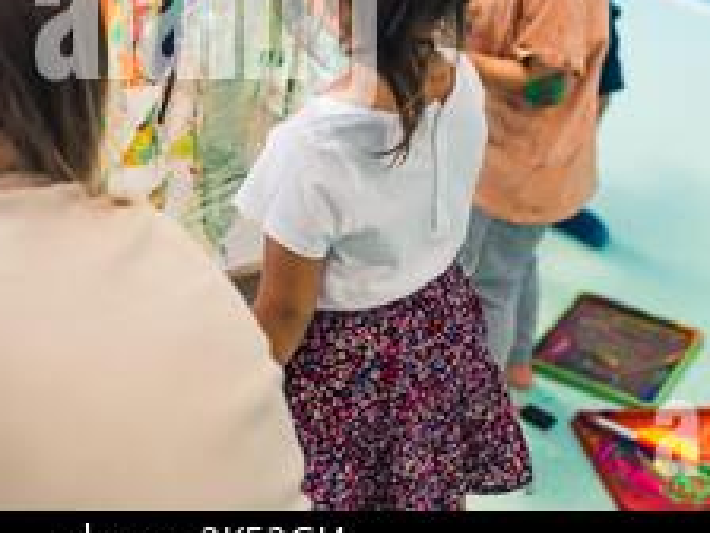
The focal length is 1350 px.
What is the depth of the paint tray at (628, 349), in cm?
197.3
